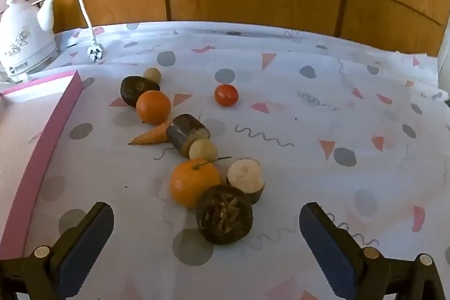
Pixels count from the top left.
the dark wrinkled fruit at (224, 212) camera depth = 6 inches
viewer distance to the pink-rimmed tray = 10 inches
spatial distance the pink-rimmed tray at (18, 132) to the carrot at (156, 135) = 9 inches
